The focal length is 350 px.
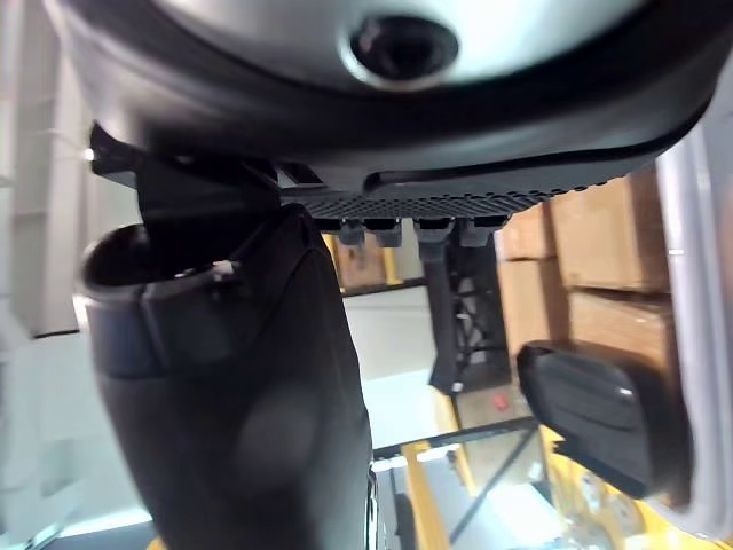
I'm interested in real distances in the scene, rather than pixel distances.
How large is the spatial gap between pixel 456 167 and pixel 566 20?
0.085 feet

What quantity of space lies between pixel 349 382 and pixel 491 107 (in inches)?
2.38

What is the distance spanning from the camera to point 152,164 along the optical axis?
0.054 m

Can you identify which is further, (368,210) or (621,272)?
(621,272)

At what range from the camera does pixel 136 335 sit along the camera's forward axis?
0.146 feet

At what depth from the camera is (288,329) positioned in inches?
2.24

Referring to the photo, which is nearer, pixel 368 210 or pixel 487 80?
pixel 487 80

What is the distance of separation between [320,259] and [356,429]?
1.57 inches

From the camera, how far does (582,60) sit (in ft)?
0.143

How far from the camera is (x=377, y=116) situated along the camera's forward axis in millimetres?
48

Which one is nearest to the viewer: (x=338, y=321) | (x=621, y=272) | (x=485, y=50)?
(x=485, y=50)

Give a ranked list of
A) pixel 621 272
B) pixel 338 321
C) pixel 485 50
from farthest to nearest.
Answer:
pixel 621 272, pixel 338 321, pixel 485 50

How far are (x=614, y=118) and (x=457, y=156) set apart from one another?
22mm

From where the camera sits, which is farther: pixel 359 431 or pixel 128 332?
pixel 359 431

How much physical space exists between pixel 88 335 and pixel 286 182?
0.039 m

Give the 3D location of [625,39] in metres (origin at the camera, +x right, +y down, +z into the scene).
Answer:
(0.031, -0.030, 0.042)

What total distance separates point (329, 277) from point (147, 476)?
0.045m

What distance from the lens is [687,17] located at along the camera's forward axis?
0.133 ft

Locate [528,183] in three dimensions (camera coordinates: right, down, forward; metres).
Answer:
(0.031, -0.019, 0.069)

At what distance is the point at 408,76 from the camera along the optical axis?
4.5 centimetres

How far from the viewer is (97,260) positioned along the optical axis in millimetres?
53

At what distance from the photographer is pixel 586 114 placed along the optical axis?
0.156 ft

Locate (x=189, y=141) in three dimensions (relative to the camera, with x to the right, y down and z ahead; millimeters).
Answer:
(-27, -20, 51)
